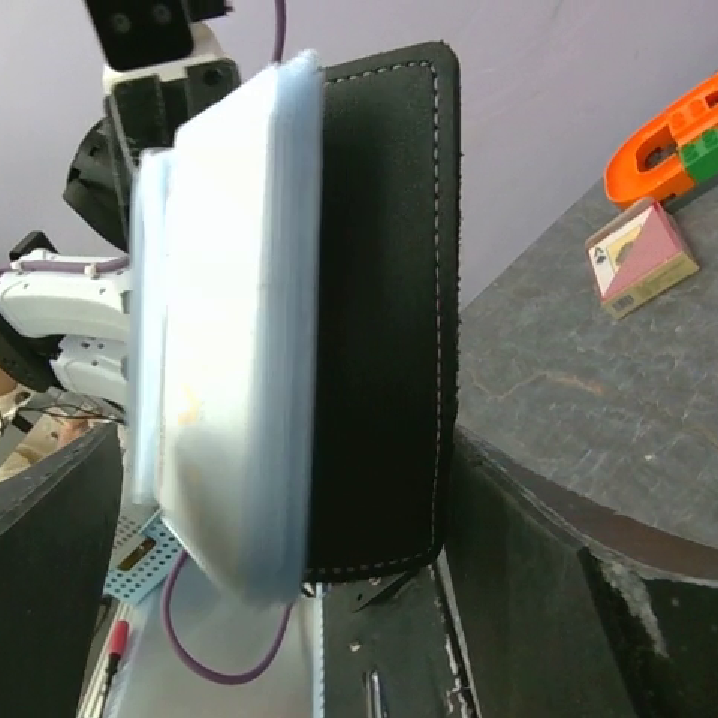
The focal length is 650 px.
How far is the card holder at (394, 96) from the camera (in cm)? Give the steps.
Physical span ~ 9.3 cm
Edge pixels: (379, 574), (398, 49)
Span in pixels = sqrt((398 - 379)**2 + (574 - 49)**2) = 525 px
Depth = focal length * physical span / span in pixels = 650 * 9.3 / 525 = 11.5 cm
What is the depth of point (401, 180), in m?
0.110
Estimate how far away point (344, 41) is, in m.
0.692
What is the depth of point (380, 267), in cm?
11.2
